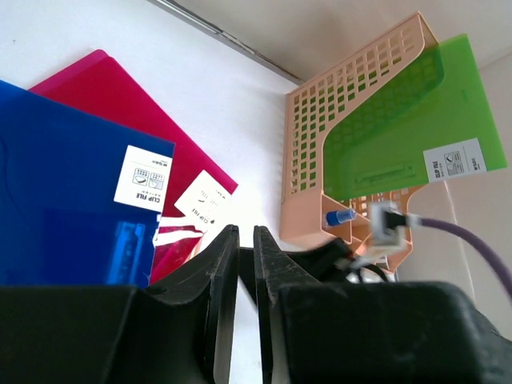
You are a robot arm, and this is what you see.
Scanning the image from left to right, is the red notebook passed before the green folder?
Yes.
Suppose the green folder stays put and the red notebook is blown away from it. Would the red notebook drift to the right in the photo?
No.
